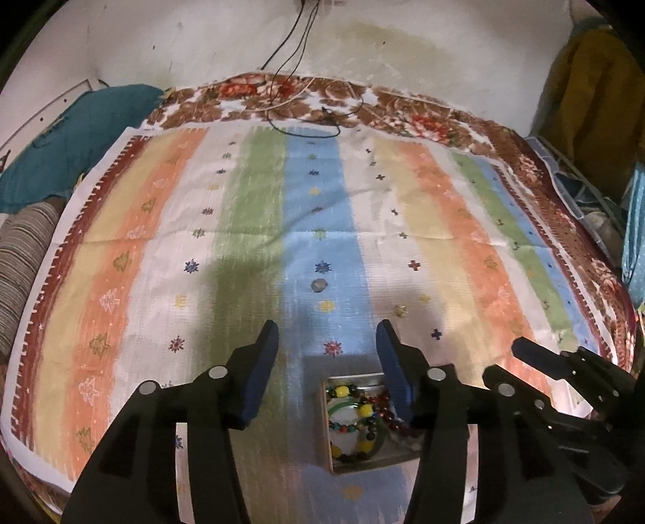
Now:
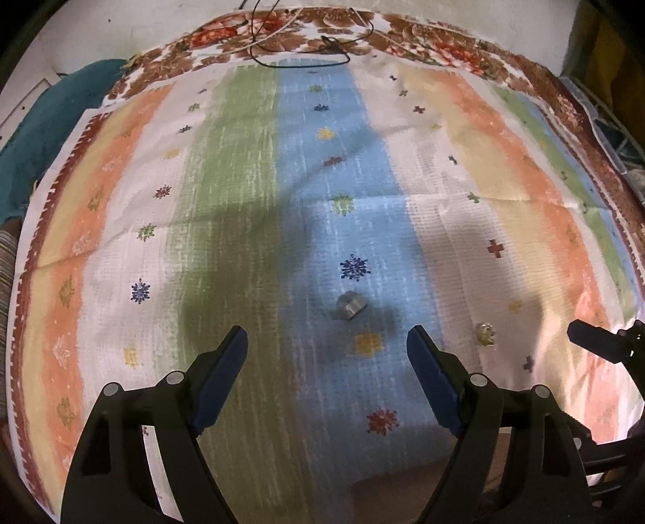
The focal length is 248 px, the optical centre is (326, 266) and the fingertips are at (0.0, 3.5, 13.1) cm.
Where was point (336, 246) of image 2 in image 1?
[314, 255]
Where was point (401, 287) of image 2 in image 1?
[348, 279]
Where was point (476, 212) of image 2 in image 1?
[403, 244]
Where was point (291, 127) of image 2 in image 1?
[293, 184]
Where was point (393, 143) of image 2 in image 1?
[356, 200]
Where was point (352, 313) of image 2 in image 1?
[319, 289]
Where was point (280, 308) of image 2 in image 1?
[280, 283]
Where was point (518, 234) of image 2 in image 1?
[435, 258]
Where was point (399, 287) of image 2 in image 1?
[346, 279]
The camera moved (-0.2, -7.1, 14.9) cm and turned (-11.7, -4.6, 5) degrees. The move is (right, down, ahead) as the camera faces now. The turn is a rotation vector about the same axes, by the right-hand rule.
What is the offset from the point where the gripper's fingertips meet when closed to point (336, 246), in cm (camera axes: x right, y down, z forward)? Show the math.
Same point in image 1: (314, 255)
Lens distortion: small
With the camera's turn undone = (314, 255) rotated by (11.7, 4.6, -5) degrees = (331, 203)
Disparity in y = 203 − 246 = -43 px
Pixels from centre = 203 − 266 = -63 px
Depth = (focal length × move down − pixels from centre × move ahead) ÷ disparity = (248 × (-7.1) − (-63) × 14.9) ÷ (-43) = (-1760.8 − (-938.7)) ÷ (-43) = -822.1 ÷ (-43) = 19.1 cm
Right of the camera = (x − centre x) × depth ÷ focal length = (336 − 326) × 19.1 ÷ 248 = 0.8 cm
Down from the camera = (y − centre y) × depth ÷ focal length = (246 − 266) × 19.1 ÷ 248 = -1.5 cm
From the fingertips = (right, down, depth) − fingertips = (0.8, -1.5, 19.1) − (0.0, 3.5, 13.1) = (0.8, -5.0, 6.0) cm
Would closing now pinch that exact spot? no
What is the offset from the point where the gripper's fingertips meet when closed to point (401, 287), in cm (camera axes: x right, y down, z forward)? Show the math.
Same point in image 1: (348, 279)
Lens distortion: small
With the camera's turn undone = (348, 279) rotated by (11.7, 4.6, -5) degrees = (367, 225)
Disparity in y = 225 − 287 = -62 px
Pixels from centre = 225 − 266 = -41 px
Depth = (focal length × move down − pixels from centre × move ahead) ÷ disparity = (248 × (-7.1) − (-41) × 14.9) ÷ (-62) = (-1760.8 − (-610.9)) ÷ (-62) = -1149.9 ÷ (-62) = 18.5 cm
Right of the camera ≈ 5.8 cm
Down from the camera ≈ 1.7 cm
From the fingertips = (right, down, depth) − fingertips = (5.8, 1.7, 18.5) − (0.0, 3.5, 13.1) = (5.8, -1.8, 5.4) cm
Would closing now pinch that exact spot? no
